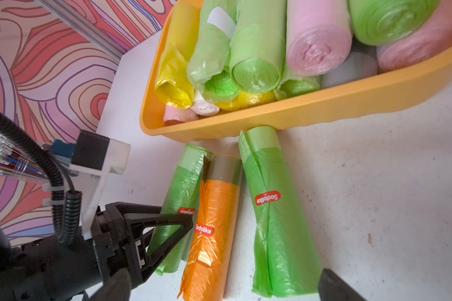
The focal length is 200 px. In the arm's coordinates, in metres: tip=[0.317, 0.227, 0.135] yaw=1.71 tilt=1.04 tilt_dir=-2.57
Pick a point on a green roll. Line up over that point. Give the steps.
Green roll: at (388, 10)
Spot straight below the gripper: (286, 275)
Gap right in the image ≈ 0.102 m
Gap up in the image ≈ 0.145 m
Image right, in the arm's axes = (cos(yaw), sin(yaw)) = (cos(1.71), sin(1.71)) = (-0.139, 0.990)
Image up, in the arm's axes = (-sin(yaw), cos(yaw)) = (-0.990, -0.139)
Move = gap right × image right + gap up × image up = 0.102 × (-0.139, 0.990) + 0.145 × (-0.990, -0.139) = (-0.158, 0.081) m
Target = tip + move = (0.317, 0.227) + (-0.158, 0.081) = (0.159, 0.308) m
Length of the move = √((-0.158)² + 0.081²) = 0.178 m
Lined up before the move (within 0.02 m)? 0.178 ≥ 0.02, so no
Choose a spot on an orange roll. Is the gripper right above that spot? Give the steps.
Orange roll: at (202, 287)
Spot straight below the gripper: (286, 275)
Gap right in the image ≈ -0.092 m
Gap up in the image ≈ -0.013 m
Image right, in the arm's axes = (cos(yaw), sin(yaw)) = (cos(1.71), sin(1.71)) = (-0.139, 0.990)
Image up, in the arm's axes = (-sin(yaw), cos(yaw)) = (-0.990, -0.139)
Move = gap right × image right + gap up × image up = -0.092 × (-0.139, 0.990) + (-0.013) × (-0.990, -0.139) = (0.026, -0.089) m
Target = tip + move = (0.317, 0.227) + (0.026, -0.089) = (0.343, 0.138) m
Length of the move = √(0.026² + (-0.089)²) = 0.093 m
Lined up (within 0.02 m)? 0.093 ≥ 0.02, so no
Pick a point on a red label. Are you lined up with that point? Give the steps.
Red label: at (270, 196)
Spot straight below the gripper: (286, 275)
Gap right in the image ≈ -0.007 m
Gap up in the image ≈ 0.060 m
Image right, in the arm's axes = (cos(yaw), sin(yaw)) = (cos(1.71), sin(1.71)) = (-0.139, 0.990)
Image up, in the arm's axes = (-sin(yaw), cos(yaw)) = (-0.990, -0.139)
Move = gap right × image right + gap up × image up = -0.007 × (-0.139, 0.990) + 0.060 × (-0.990, -0.139) = (-0.058, -0.015) m
Target = tip + move = (0.317, 0.227) + (-0.058, -0.015) = (0.259, 0.212) m
Length of the move = √((-0.058)² + (-0.015)²) = 0.060 m
Lined up (within 0.02 m)? 0.060 ≥ 0.02, so no
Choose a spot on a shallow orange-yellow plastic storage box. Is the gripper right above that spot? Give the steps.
Shallow orange-yellow plastic storage box: at (392, 91)
Spot straight below the gripper: (286, 275)
Gap right in the image ≈ 0.093 m
Gap up in the image ≈ 0.105 m
Image right, in the arm's axes = (cos(yaw), sin(yaw)) = (cos(1.71), sin(1.71)) = (-0.139, 0.990)
Image up, in the arm's axes = (-sin(yaw), cos(yaw)) = (-0.990, -0.139)
Move = gap right × image right + gap up × image up = 0.093 × (-0.139, 0.990) + 0.105 × (-0.990, -0.139) = (-0.117, 0.077) m
Target = tip + move = (0.317, 0.227) + (-0.117, 0.077) = (0.200, 0.304) m
Length of the move = √((-0.117)² + 0.077²) = 0.140 m
Lined up (within 0.02 m)? 0.140 ≥ 0.02, so no
